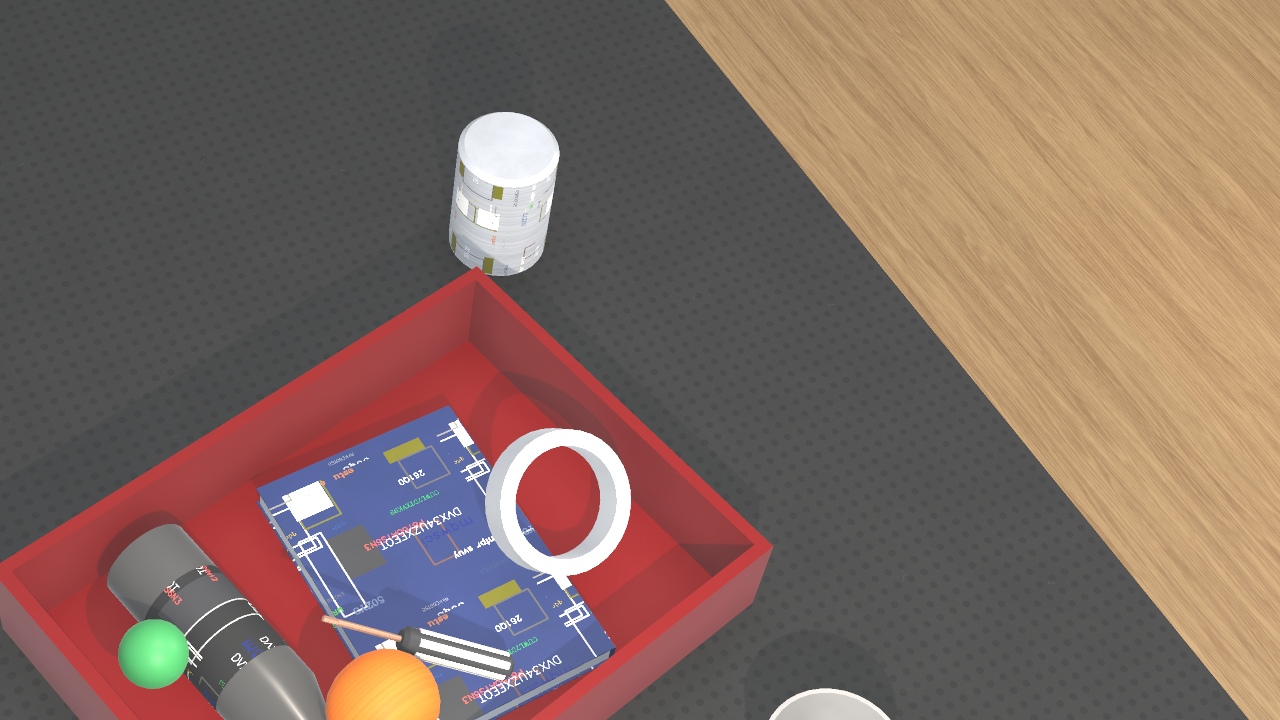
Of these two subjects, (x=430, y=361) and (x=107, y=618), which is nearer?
(x=107, y=618)

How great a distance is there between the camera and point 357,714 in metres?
1.244

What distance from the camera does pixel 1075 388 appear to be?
2.565 metres

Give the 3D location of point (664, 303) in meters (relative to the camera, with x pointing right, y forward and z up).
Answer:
(0.019, 1.583, 0.043)

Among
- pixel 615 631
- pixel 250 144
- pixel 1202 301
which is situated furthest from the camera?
pixel 1202 301

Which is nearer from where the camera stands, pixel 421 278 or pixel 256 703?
pixel 256 703

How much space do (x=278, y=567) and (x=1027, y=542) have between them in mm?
534

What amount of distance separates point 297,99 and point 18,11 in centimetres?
23.9

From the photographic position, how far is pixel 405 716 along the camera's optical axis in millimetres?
1246

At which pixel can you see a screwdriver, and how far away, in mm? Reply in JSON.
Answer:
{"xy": [443, 650], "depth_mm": 1299}

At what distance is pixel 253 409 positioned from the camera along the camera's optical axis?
1.382m

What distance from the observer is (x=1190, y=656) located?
4.791 feet

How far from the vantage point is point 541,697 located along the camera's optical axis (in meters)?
1.365

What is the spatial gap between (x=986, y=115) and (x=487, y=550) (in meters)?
1.605

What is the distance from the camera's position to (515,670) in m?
1.354

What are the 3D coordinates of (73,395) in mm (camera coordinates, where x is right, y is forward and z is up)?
(-399, 1457, -25)

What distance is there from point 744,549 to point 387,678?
0.270m

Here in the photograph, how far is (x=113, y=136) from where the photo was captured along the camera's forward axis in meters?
1.604
